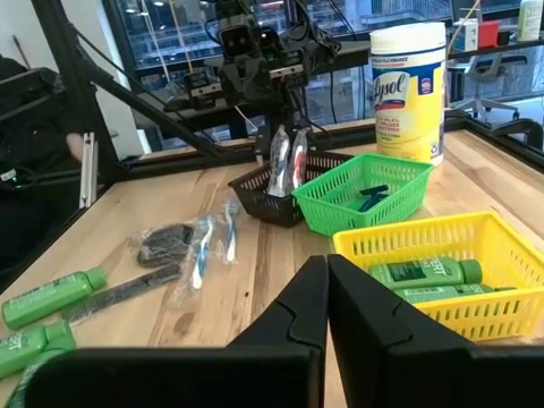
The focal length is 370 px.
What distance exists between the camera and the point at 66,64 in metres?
0.691

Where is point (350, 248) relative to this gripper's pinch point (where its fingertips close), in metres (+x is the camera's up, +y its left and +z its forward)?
(-0.025, -0.058, 0.242)

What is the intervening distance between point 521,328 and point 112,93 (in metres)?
0.751

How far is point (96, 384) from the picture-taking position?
36 millimetres

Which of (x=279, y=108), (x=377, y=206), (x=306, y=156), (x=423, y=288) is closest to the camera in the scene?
(x=423, y=288)

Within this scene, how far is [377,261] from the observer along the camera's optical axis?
1.159ft

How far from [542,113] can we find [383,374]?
13.069 feet

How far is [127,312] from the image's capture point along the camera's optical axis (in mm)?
396

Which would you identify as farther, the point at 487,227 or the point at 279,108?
the point at 279,108

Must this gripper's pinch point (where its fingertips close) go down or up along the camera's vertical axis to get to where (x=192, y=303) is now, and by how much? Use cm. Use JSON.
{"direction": "down", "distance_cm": 8.5}

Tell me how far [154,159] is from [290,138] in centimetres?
36.3

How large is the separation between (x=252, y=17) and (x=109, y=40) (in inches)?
129.24

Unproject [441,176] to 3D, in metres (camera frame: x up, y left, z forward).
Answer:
(0.043, -0.263, 0.552)

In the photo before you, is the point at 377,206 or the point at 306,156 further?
the point at 306,156

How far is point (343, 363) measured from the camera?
8.2 centimetres

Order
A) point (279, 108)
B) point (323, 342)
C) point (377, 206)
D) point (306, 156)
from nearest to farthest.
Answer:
point (323, 342) → point (377, 206) → point (306, 156) → point (279, 108)

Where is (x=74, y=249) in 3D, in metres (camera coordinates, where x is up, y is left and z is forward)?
(-0.066, 0.286, 0.549)

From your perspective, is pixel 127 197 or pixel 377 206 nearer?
pixel 377 206

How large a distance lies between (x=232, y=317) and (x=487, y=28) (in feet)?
7.979

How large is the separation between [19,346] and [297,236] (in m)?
0.301

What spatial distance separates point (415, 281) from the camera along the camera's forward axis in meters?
0.316

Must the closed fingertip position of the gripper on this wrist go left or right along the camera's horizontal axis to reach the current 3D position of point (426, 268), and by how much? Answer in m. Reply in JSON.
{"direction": "right", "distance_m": 0.124}

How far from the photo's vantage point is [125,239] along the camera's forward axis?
54.9cm

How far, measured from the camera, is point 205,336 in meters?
0.345

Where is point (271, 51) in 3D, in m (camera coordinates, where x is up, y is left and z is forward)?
(0.225, 0.000, 0.541)

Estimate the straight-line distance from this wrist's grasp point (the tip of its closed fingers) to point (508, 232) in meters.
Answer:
0.277

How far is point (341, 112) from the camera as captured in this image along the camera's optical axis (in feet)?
10.841
